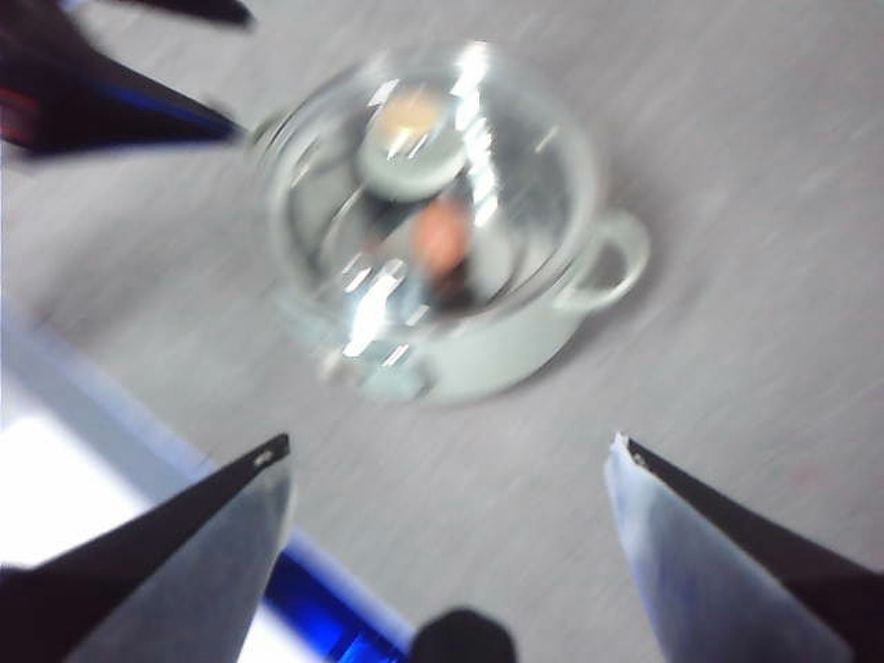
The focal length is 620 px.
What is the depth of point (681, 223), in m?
0.55
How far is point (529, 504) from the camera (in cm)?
45.6
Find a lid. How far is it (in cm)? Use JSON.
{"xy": [437, 183], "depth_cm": 38.4}
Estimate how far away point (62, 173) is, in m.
0.65
